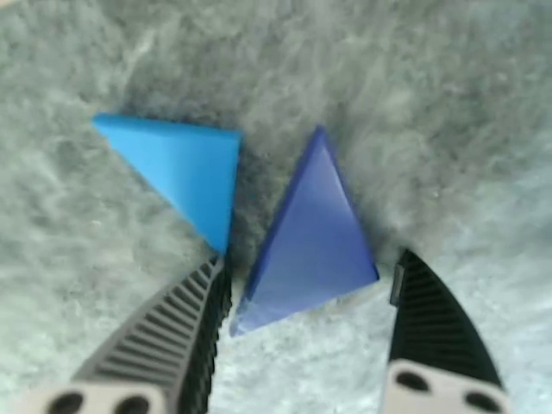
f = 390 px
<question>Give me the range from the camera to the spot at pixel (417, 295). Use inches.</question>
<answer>4.0 inches</answer>
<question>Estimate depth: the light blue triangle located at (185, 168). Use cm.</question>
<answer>10.7 centimeters</answer>
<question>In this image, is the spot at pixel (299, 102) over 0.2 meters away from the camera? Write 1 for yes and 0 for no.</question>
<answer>0</answer>
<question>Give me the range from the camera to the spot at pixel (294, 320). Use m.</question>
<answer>0.137 meters</answer>
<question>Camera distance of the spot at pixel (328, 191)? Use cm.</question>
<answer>11.2 centimeters</answer>
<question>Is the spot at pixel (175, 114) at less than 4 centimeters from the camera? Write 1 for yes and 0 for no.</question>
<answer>0</answer>
